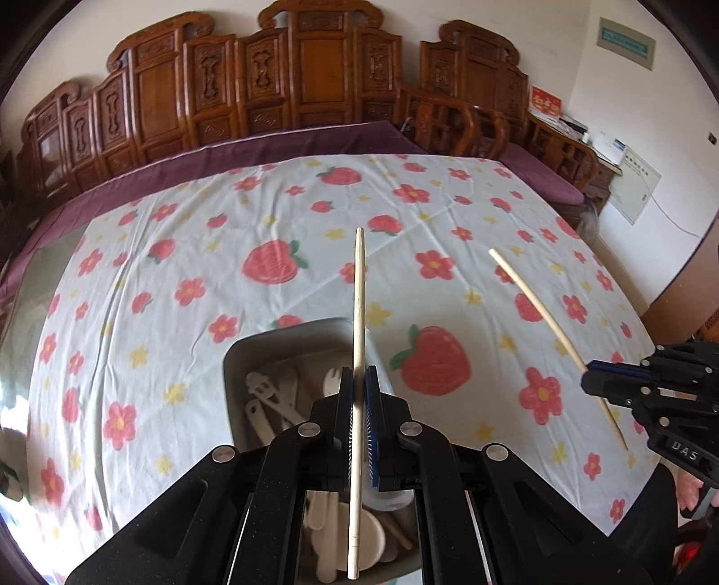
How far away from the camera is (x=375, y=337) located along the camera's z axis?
11.21 inches

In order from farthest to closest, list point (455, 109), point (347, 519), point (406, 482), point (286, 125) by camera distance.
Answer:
point (286, 125) → point (455, 109) → point (347, 519) → point (406, 482)

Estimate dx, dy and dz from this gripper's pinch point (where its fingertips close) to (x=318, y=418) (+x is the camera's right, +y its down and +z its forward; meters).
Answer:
(-0.014, 0.004, -0.041)

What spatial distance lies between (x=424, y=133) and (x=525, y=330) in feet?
2.840

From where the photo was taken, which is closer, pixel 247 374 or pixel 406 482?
pixel 406 482

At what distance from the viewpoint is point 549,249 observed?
1.369ft

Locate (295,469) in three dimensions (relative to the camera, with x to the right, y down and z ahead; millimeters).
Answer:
(-17, 43, 63)

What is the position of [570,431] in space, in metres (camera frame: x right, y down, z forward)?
(0.243, 0.144, 0.224)

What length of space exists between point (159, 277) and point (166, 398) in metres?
0.180

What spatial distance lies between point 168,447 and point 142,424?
0.042m

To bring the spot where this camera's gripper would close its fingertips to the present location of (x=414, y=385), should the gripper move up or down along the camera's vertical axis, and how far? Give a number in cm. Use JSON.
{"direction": "down", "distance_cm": 4.2}

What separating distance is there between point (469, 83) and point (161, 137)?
1.452 m

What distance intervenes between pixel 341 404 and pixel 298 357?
0.571ft

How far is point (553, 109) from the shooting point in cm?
105.6

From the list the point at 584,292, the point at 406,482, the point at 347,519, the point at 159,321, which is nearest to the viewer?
the point at 406,482

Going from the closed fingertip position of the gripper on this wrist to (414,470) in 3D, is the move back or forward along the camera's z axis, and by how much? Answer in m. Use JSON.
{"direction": "back", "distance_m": 0.063}

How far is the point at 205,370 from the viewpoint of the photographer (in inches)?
9.64

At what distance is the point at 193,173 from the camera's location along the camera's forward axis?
27.98 inches

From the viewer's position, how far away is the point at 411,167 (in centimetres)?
53.4

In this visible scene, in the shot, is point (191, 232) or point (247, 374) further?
point (191, 232)

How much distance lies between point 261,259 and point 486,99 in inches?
57.33

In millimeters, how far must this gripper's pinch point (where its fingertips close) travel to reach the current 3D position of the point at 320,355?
139

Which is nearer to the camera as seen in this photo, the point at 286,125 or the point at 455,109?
the point at 455,109

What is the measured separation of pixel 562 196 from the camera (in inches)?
33.29

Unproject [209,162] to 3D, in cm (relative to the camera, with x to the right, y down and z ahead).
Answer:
(-51.5, -49.3, 75.5)

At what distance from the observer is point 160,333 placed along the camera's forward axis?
26.2 cm

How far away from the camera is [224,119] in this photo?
842 millimetres
